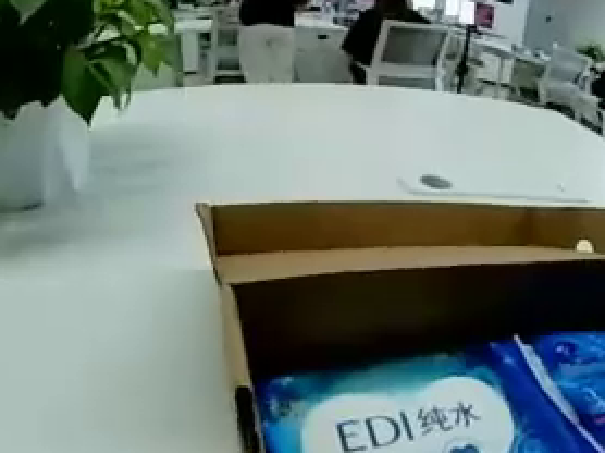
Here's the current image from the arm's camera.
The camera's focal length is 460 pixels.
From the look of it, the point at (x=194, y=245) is four hundred four millimetres from the camera.
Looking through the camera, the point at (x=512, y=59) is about three thousand six hundred fifty-three millimetres away.
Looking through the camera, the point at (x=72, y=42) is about three hundred ninety-one millimetres away.
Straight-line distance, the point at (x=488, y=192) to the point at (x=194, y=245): three hundred sixty-one millimetres.
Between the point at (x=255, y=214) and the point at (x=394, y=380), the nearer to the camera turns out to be the point at (x=394, y=380).
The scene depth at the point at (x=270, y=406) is two hundred fifteen millimetres.
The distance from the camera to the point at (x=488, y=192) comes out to five hundred forty-six millimetres.
